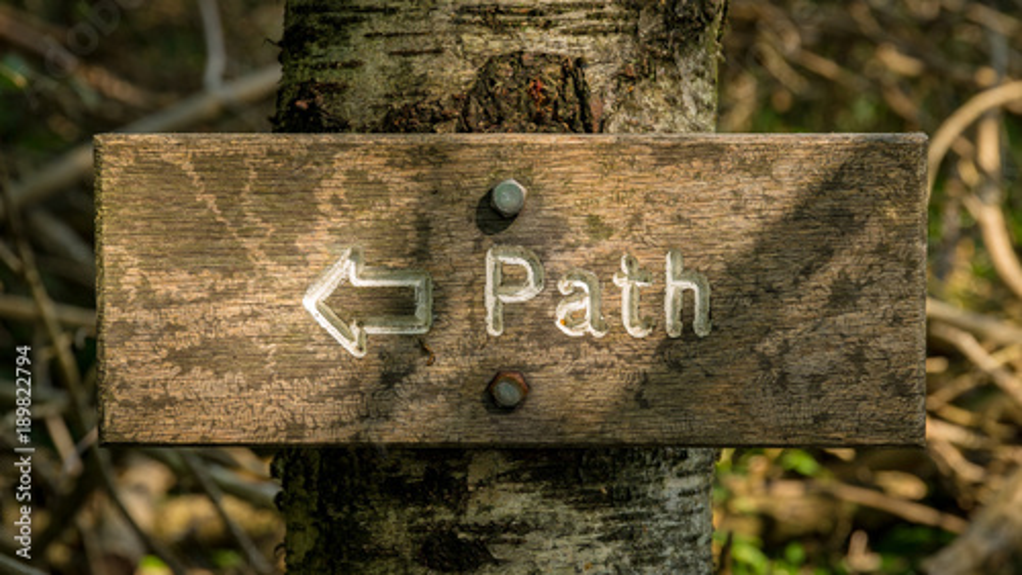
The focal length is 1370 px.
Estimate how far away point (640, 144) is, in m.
0.664
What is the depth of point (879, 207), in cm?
66.5
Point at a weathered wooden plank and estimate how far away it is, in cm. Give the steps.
Position in the image: (434, 222)
Opposite edges: (103, 289), (918, 289)
Size in pixels = 918 - 103 = 815 px
Physical size ≈ 39.5 cm
Distance from the camera = focal length × physical size / size in pixels = 1370 × 39.5 / 815 = 66.4 cm
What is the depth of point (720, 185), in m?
0.665
